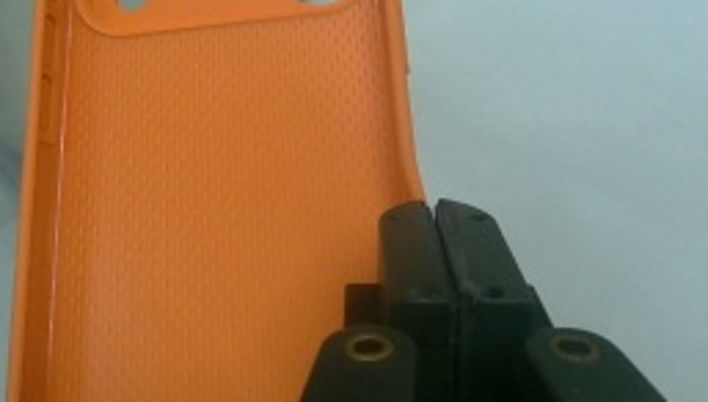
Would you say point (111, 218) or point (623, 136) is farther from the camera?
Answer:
Point (623, 136).
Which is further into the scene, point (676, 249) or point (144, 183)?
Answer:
Point (676, 249).
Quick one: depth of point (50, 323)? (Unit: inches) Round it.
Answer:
~6 in.
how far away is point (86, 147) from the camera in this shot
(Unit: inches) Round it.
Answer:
~7 in.
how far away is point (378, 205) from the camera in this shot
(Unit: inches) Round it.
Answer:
~6 in.
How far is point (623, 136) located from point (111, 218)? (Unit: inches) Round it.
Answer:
~9 in.
